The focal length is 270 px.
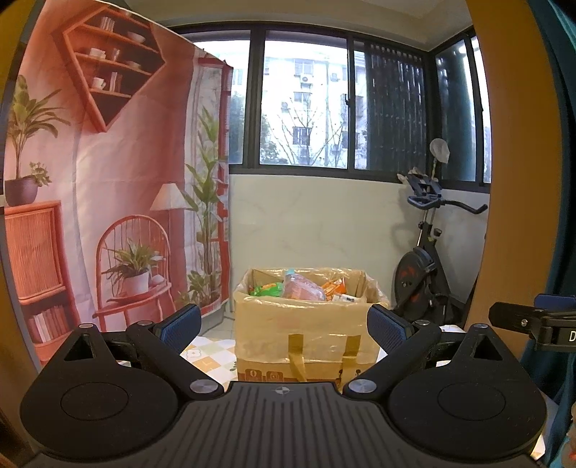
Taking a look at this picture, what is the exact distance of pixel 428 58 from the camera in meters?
1.73

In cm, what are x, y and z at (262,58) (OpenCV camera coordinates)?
(-15.8, -139.5, 168.1)

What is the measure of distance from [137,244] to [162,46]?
34.83 inches

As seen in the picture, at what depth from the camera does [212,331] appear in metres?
1.58

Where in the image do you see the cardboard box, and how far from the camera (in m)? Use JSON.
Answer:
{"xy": [306, 335], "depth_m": 0.477}

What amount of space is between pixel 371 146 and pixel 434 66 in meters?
1.06

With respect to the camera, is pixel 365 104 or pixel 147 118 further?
pixel 365 104

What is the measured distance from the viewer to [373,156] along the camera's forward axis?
6.284ft

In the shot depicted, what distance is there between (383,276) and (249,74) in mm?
1833

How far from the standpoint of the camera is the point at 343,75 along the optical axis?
1758 mm

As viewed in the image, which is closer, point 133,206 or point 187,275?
point 133,206

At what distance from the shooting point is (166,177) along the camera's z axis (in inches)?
42.74

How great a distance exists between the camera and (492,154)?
2.048ft

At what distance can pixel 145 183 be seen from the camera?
977mm

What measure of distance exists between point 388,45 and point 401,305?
2.14 meters

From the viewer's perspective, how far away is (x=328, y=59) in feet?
5.67

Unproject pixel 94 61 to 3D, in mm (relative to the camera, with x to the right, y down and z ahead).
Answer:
(-671, -644, 606)

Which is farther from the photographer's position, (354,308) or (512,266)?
(512,266)

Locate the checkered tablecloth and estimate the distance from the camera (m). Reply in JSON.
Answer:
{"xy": [205, 356], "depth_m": 0.613}
